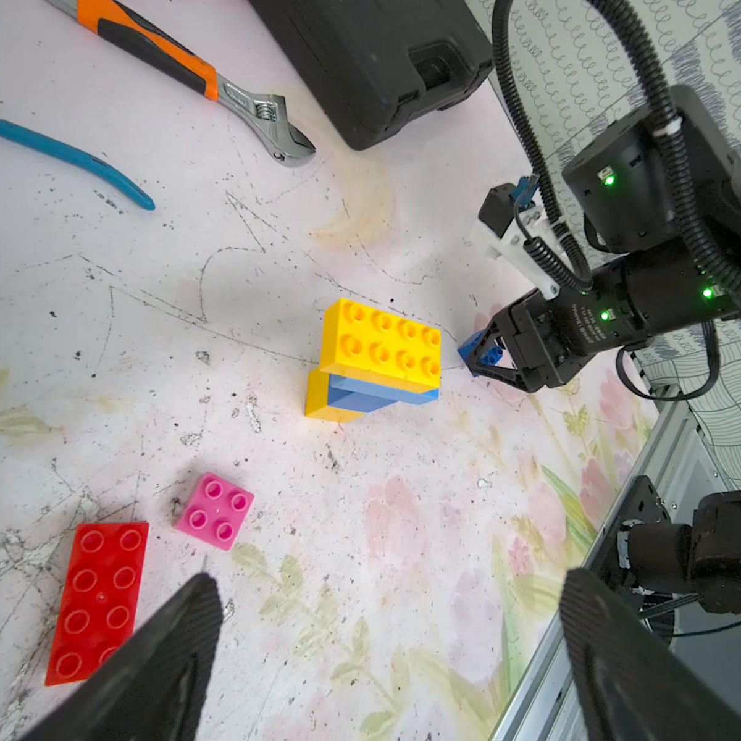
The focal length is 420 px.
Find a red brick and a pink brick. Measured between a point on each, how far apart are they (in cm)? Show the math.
Red brick: at (99, 601), depth ≈ 20.0 cm
Pink brick: at (215, 512), depth ≈ 23.8 cm
Offset across the image ≈ 4.9 cm
Depth offset = 23.8 − 20.0 = 3.8 cm
Total distance = √(offset across the image² + depth offset²) = √(4.9² + 3.8²) = 6.2 cm
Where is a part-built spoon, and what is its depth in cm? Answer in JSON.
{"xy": [381, 359], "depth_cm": 20.8}
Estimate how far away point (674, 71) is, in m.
0.515
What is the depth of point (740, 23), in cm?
46.0
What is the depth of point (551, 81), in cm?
61.4
